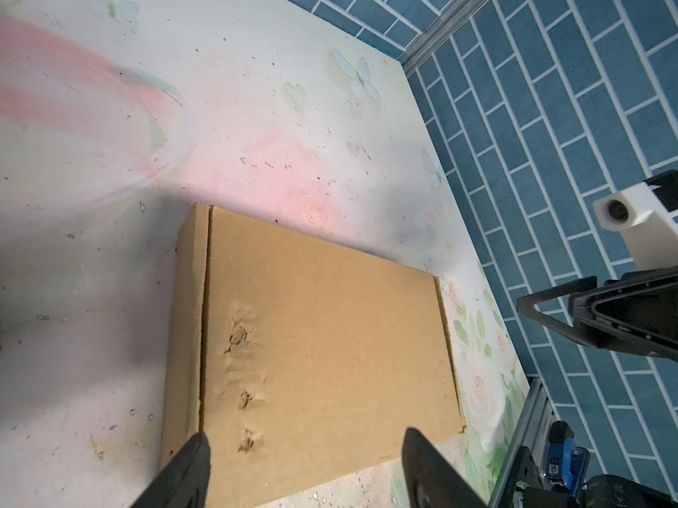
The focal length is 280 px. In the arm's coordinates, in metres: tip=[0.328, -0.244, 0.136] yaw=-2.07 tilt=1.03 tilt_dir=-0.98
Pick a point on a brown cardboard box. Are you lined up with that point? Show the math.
Brown cardboard box: at (310, 355)
Where the gripper would land if lowered straight down: (213, 429)
Offset right in the image ≈ 0.063 m
Offset up in the image ≈ 0.040 m
Image right, in the arm's axes = (cos(yaw), sin(yaw)) = (cos(-2.07), sin(-2.07)) = (-0.479, -0.878)
Image up, in the arm's axes = (-sin(yaw), cos(yaw)) = (0.878, -0.479)
Move = offset right * image right + offset up * image up = 0.063 * (-0.479, -0.878) + 0.040 * (0.878, -0.479) = (0.005, -0.074) m
New position = tip + move = (0.328, -0.244) + (0.005, -0.074) = (0.333, -0.318) m
Distance to move = sqrt(0.005^2 + (-0.074)^2) = 0.074 m
Lined up (within 0.02 m)? 0.074 >= 0.02, so no
